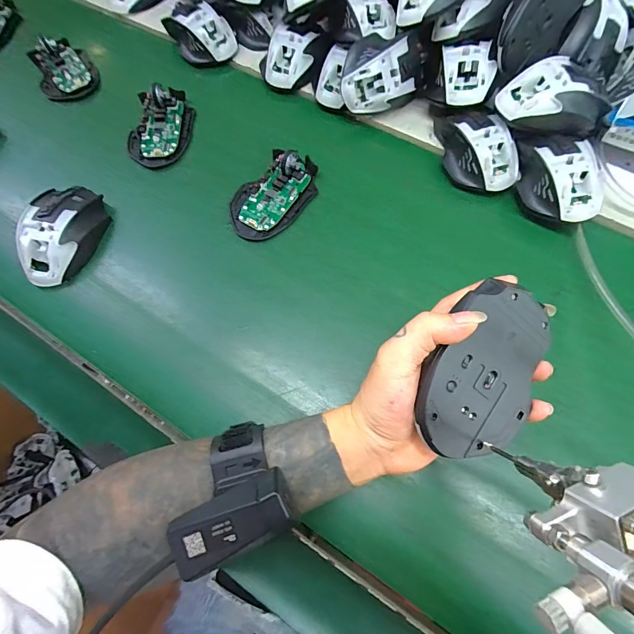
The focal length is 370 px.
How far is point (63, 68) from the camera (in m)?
0.476
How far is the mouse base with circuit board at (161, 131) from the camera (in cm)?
44.7
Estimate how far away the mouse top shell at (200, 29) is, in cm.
49.3
